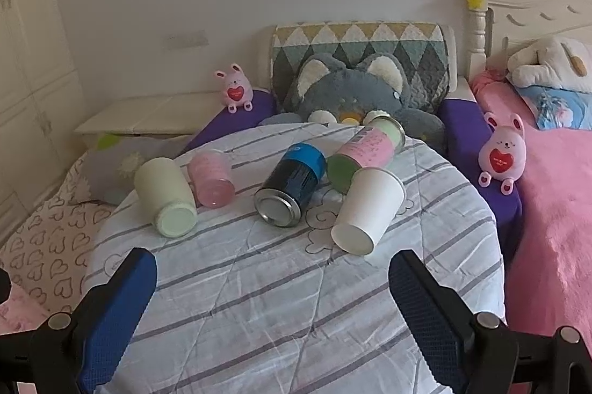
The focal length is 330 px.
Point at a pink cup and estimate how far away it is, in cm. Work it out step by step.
Location: (209, 169)
Edge pixels: (206, 149), (216, 208)
Size in the image = √((216 − 206)² + (208 − 149)²) = 60 px
Real size ≈ 9.0 cm
Depth = focal length × real size ÷ size in the image = 330 × 9.0 ÷ 60 = 49.5 cm
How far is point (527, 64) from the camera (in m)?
0.897
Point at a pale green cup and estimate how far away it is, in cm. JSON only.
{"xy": [167, 203], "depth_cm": 41.0}
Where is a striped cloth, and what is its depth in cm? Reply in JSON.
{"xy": [272, 348], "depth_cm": 27.8}
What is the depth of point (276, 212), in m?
0.411
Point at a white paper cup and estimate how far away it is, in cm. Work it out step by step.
Location: (373, 201)
Edge pixels: (351, 254), (386, 170)
Size in the image = √((386 − 351)² + (254 − 170)²) = 91 px
Real size ≈ 10.5 cm
Depth = focal length × real size ÷ size in the image = 330 × 10.5 ÷ 91 = 38.1 cm
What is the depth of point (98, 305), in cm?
7.9
